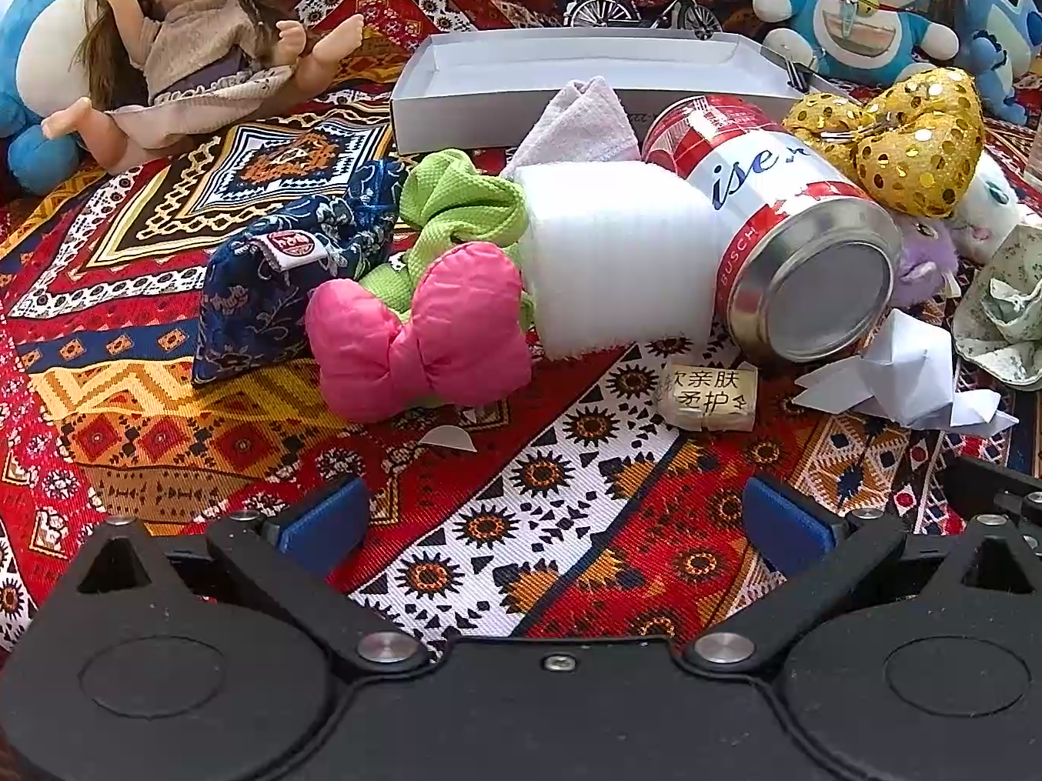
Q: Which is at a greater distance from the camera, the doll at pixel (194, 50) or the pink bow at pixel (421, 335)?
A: That would be the doll.
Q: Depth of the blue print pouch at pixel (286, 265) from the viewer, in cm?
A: Roughly 13.6 centimetres.
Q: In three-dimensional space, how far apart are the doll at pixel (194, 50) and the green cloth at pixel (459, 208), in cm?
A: ~33.4 centimetres
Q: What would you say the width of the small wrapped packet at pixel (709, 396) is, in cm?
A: About 2.0 centimetres across.
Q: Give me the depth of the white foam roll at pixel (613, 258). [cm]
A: The camera is 16.2 centimetres from the white foam roll at pixel (613, 258).
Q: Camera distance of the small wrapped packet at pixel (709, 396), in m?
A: 0.165 metres.
